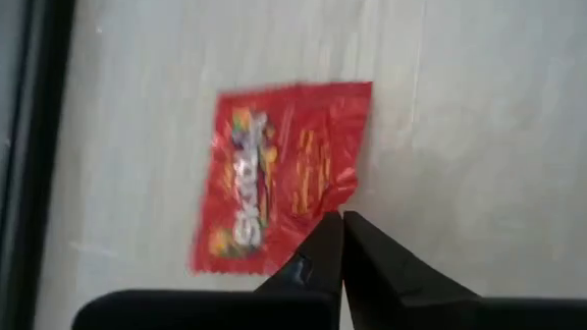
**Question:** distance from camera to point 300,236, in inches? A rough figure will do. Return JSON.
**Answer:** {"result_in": 5}

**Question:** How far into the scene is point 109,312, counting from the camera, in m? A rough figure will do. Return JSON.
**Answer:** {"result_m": 0.03}

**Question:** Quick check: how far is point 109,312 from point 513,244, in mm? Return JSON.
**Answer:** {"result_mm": 136}

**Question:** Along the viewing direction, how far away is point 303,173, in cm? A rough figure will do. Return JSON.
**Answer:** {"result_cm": 14}

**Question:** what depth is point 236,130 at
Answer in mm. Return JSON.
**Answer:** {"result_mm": 151}

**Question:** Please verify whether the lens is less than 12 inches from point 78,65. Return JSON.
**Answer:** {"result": true}

